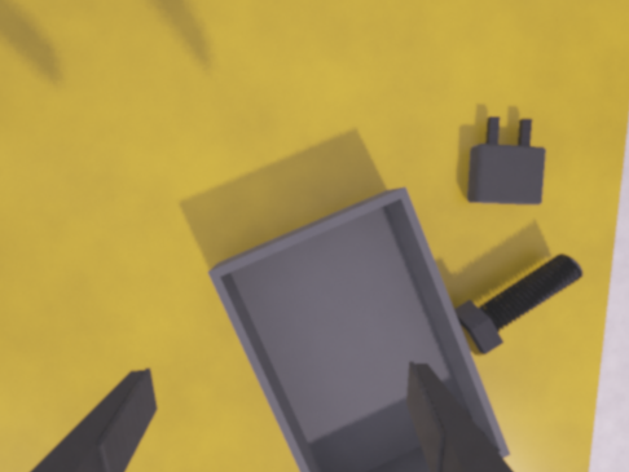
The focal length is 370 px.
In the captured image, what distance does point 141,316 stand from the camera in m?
0.233

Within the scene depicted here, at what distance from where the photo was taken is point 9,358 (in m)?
0.227

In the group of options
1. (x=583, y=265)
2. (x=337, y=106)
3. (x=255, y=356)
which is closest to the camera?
(x=255, y=356)

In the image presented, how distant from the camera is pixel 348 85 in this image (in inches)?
9.22

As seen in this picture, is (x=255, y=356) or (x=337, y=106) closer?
(x=255, y=356)

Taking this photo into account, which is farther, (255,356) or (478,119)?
(478,119)

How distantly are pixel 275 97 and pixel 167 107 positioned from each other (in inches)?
2.59

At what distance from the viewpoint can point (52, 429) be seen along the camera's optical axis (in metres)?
0.233

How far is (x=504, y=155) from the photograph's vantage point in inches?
9.17

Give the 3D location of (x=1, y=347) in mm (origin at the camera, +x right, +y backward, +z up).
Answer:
(-192, -226, -68)

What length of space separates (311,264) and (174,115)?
125 millimetres

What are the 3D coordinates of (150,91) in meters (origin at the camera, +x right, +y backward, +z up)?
(-0.099, -0.223, 0.088)

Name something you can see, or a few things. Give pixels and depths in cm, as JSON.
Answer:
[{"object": "tray", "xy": [351, 339], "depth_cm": 24.4}, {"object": "plug", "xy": [506, 168], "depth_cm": 23.4}, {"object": "bolt", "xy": [514, 303], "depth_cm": 23.2}]

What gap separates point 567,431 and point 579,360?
0.053m

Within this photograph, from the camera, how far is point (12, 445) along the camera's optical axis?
23.1 cm

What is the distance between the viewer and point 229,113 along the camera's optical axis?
0.229 m

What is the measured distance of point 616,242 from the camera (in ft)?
3.507

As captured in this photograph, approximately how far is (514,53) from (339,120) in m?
0.125
